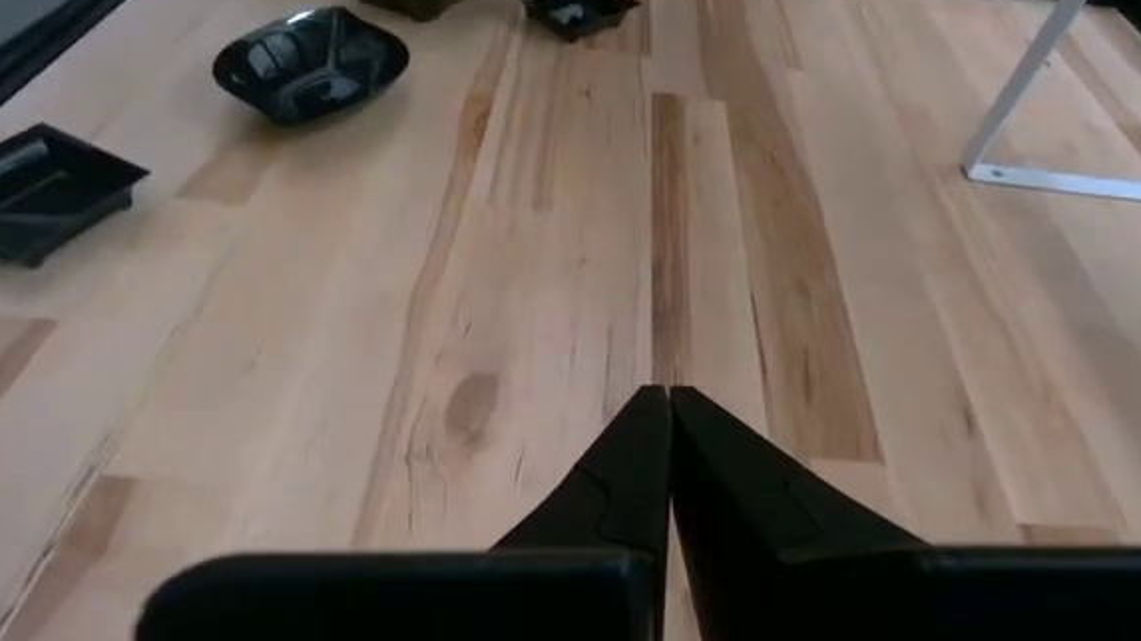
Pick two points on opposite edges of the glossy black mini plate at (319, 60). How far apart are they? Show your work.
True size ≈ 8.6 cm
Edges: (231, 94), (392, 36)
Size in the image = √((392 - 231)² + (94 - 36)²) = 171 px
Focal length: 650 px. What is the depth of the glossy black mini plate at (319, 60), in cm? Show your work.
Distance from the camera = focal length · true size / size in the image = 650 · 8.6 / 171 = 32.7 cm
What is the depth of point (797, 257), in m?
0.306
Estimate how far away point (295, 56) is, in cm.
34.1
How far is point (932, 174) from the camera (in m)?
0.364
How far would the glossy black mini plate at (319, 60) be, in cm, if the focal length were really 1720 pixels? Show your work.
Distance from the camera = focal length · true size / size in the image = 1720 · 8.6 / 171 = 86.5 cm
